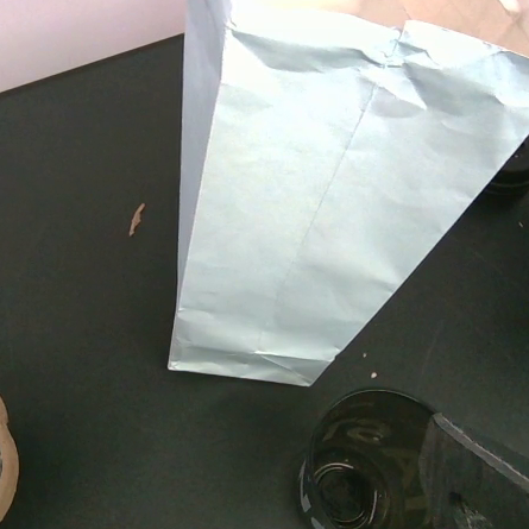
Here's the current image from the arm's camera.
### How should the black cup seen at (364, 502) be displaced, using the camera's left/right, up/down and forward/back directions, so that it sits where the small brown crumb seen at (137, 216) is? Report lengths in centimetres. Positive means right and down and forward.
-17.2, -21.0, +13.0

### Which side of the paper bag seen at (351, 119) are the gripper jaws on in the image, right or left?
left

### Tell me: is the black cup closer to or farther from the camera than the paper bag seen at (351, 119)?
farther

